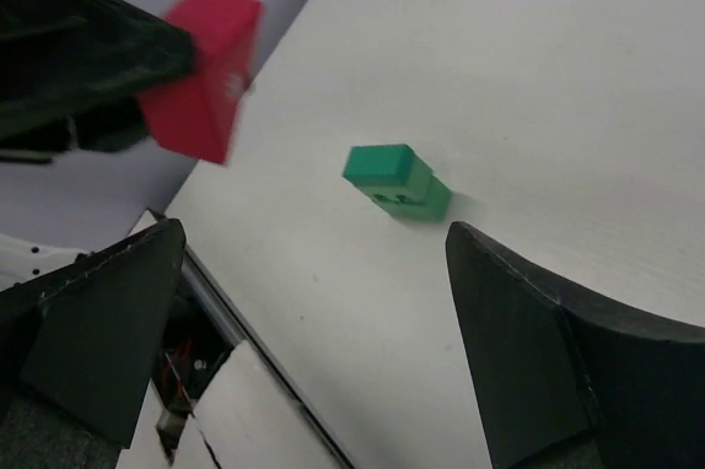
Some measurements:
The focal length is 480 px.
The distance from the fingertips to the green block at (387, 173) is 23.3 centimetres.
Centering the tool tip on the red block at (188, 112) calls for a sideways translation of 4.0 centimetres left.
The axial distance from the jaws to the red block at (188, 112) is 3.2 centimetres.
